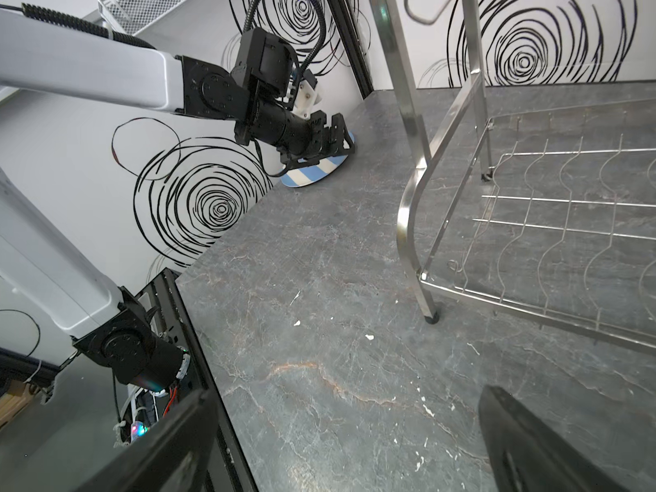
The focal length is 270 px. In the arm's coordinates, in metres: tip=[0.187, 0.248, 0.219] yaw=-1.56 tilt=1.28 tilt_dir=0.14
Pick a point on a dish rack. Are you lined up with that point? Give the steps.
Dish rack: at (597, 240)
Where the gripper would land if it went straight down: (449, 479)
Offset right in the image ≈ 0.207 m
Offset up in the image ≈ 0.178 m
Image right, in the arm's axes = (cos(yaw), sin(yaw)) = (cos(-1.56), sin(-1.56)) = (0.011, -1.000)
Image up, in the arm's axes = (-sin(yaw), cos(yaw)) = (1.000, 0.011)
Move = offset right × image right + offset up × image up = 0.207 × (0.011, -1.000) + 0.178 × (1.000, 0.011) = (0.180, -0.205) m
New position = tip + move = (0.187, 0.248) + (0.180, -0.205) = (0.367, 0.043) m
Distance to move = √(0.180² + (-0.205)²) = 0.273 m
Lined up (within 0.02 m)? 0.273 ≥ 0.02, so no
